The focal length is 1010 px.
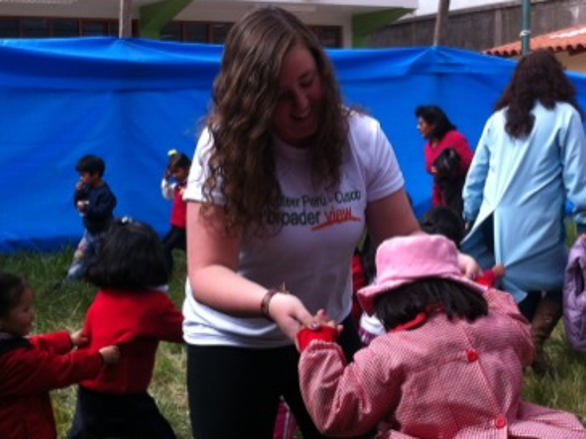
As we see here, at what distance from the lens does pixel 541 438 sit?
2.25 meters

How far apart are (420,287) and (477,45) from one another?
20430mm

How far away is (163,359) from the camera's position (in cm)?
548

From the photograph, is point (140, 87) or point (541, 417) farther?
point (140, 87)

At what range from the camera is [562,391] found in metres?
4.63

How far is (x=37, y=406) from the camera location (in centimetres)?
319

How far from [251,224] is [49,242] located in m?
6.10

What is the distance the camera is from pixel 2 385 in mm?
3065

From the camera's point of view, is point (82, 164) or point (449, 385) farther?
point (82, 164)

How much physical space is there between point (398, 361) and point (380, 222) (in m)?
0.44

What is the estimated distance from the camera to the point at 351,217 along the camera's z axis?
2.42 metres

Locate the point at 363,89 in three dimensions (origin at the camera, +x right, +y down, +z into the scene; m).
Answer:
(0.62, -1.15, 8.88)

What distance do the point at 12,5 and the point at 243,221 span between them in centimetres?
1591

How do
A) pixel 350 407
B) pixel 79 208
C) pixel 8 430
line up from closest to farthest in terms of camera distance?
pixel 350 407, pixel 8 430, pixel 79 208

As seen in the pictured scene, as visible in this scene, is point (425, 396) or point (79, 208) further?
point (79, 208)

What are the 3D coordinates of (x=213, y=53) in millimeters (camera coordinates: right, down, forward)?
(-659, -1380, 8486)

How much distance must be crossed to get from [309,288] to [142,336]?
1110 mm

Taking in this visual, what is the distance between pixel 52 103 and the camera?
792cm

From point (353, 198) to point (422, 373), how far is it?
18.2 inches

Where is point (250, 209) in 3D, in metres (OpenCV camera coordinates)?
(-0.09, -0.02, 2.26)

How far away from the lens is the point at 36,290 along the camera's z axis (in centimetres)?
698

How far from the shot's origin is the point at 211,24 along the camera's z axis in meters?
18.8

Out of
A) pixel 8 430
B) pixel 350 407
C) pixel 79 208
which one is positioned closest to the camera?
pixel 350 407
